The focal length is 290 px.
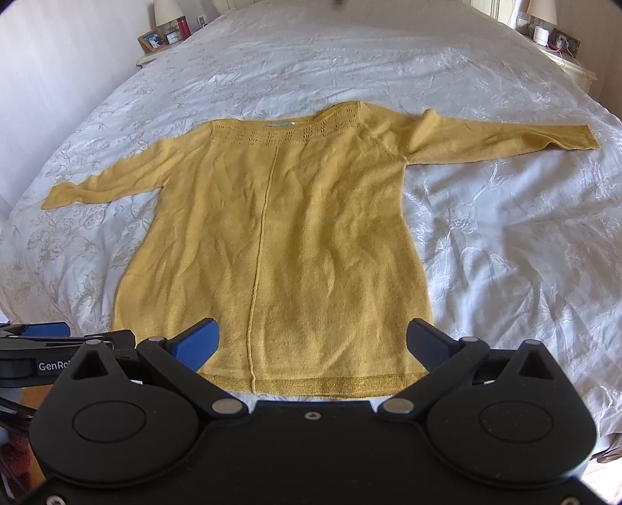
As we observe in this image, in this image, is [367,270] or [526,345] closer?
[526,345]

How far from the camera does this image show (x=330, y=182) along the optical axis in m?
0.385

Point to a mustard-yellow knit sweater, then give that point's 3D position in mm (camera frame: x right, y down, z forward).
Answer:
[280,241], at (-40, -17, 339)

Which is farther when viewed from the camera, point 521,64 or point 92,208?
point 521,64

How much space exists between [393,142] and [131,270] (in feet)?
1.413

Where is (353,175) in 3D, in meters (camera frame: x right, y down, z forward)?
(0.053, -0.110, 0.385)

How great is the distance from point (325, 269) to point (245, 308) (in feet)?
0.310

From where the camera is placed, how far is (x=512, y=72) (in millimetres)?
567

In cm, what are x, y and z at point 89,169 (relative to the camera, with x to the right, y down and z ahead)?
(-54.1, -20.7, 51.5)

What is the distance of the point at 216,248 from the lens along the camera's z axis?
1.138ft

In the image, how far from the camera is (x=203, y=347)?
112 millimetres

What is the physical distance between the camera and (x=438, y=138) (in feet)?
1.373

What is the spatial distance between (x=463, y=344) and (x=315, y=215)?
284mm

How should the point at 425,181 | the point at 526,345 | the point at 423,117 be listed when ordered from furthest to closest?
the point at 423,117, the point at 425,181, the point at 526,345

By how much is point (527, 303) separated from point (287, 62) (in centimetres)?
77.4

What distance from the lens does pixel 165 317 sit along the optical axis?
30.4 centimetres

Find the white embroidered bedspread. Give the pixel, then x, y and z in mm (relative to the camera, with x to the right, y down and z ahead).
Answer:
(505,241), at (241, -18, 309)

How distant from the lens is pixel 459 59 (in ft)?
2.023

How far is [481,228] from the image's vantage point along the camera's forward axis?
327mm
